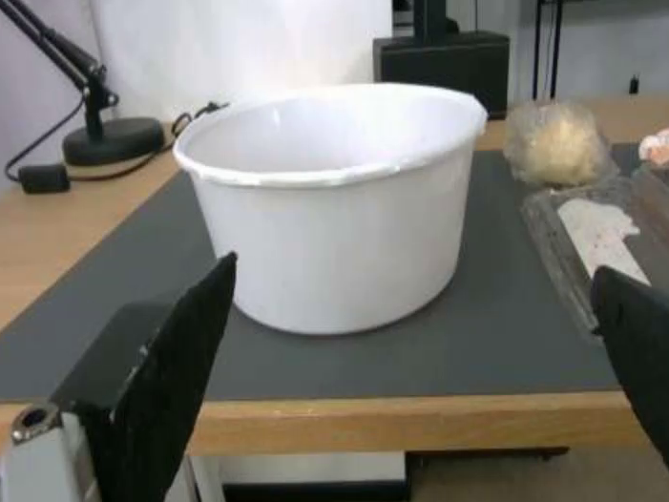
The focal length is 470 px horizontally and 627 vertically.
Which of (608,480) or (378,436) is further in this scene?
(608,480)

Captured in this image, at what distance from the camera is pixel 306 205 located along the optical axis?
0.869 feet

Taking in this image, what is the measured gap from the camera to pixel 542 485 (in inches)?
44.97

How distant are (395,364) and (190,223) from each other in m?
0.284

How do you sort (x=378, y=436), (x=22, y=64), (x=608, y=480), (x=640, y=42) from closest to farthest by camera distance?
(x=378, y=436)
(x=22, y=64)
(x=608, y=480)
(x=640, y=42)

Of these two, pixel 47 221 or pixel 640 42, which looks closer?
pixel 47 221

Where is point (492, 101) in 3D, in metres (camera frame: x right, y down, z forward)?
(0.252, -0.177, 0.722)

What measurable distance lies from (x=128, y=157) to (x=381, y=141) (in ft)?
1.449

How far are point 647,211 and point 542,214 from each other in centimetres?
8.9

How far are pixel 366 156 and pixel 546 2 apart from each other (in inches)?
101.29

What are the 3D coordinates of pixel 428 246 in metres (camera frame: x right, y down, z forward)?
(0.062, -0.002, 0.299)

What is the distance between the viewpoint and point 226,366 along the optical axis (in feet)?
0.990

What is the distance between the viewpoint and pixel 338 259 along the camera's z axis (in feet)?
0.918

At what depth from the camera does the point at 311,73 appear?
881 mm

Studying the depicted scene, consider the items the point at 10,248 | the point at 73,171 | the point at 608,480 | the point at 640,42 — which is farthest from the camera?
the point at 640,42

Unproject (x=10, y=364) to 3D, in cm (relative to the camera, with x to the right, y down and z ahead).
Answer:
(-21.6, 5.8, 32.7)

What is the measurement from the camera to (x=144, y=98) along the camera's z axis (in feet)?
3.085

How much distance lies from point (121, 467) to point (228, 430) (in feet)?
0.677

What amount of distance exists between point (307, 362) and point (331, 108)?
224mm

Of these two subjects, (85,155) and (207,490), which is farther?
(207,490)

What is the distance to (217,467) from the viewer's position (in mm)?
1151

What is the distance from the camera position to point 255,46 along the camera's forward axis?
882 mm

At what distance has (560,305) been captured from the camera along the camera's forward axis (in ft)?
1.019
